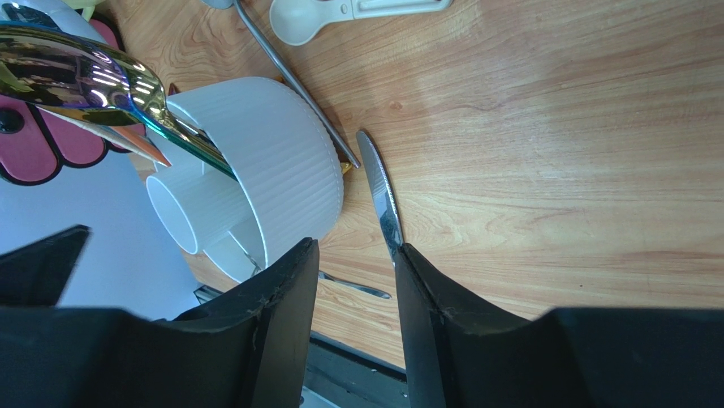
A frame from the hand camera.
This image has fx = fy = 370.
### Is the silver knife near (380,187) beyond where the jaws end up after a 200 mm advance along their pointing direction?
Nope

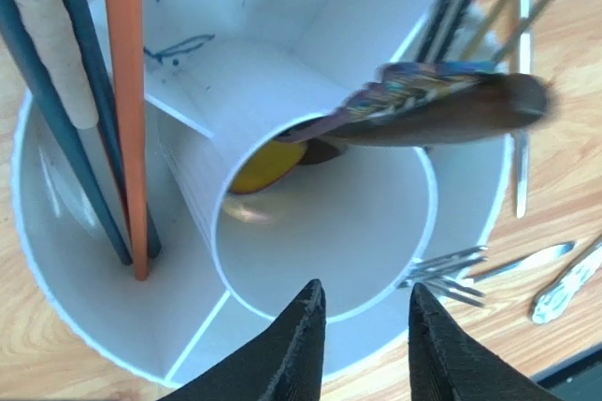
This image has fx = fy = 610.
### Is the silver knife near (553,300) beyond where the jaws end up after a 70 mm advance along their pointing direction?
Yep

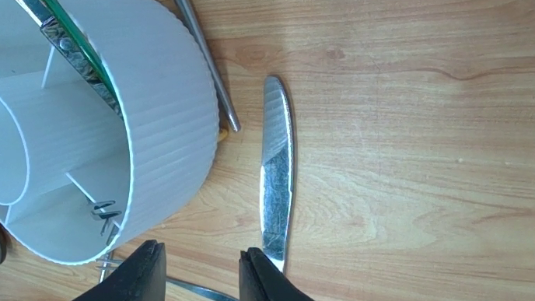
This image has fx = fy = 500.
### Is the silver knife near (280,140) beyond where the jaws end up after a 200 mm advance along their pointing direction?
Nope

